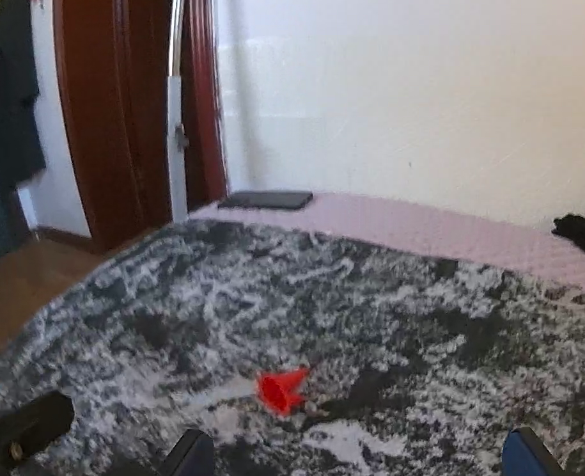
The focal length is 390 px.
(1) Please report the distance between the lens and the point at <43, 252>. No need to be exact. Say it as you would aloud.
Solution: one hundred eighty-nine centimetres
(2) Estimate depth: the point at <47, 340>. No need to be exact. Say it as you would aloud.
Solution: forty centimetres
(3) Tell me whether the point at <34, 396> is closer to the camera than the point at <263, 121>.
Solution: yes
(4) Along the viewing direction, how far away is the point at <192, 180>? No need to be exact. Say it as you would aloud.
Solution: one hundred two centimetres
